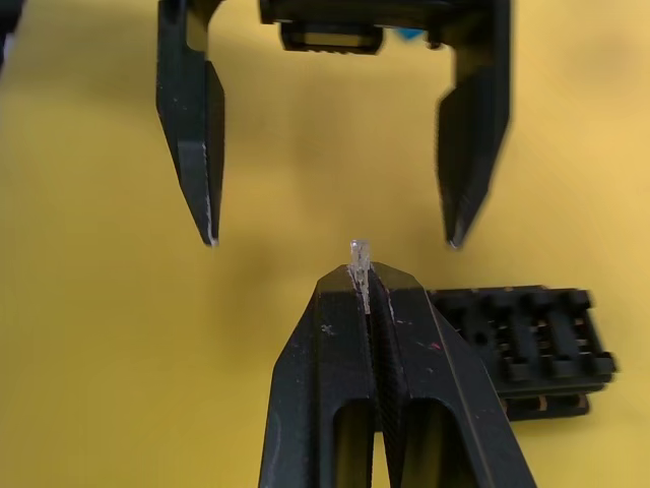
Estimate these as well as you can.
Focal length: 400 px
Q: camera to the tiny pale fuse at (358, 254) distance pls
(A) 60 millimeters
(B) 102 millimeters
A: (B)
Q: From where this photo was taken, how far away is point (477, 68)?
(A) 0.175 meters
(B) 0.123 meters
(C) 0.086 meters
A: (B)
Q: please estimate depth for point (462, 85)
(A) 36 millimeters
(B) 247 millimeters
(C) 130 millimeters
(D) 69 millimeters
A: (C)
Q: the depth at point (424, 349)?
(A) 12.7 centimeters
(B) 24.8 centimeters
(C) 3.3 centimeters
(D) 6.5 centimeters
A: (D)
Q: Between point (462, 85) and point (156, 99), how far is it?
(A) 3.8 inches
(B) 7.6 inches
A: (A)
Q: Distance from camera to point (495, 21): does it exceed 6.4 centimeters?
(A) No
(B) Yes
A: (B)
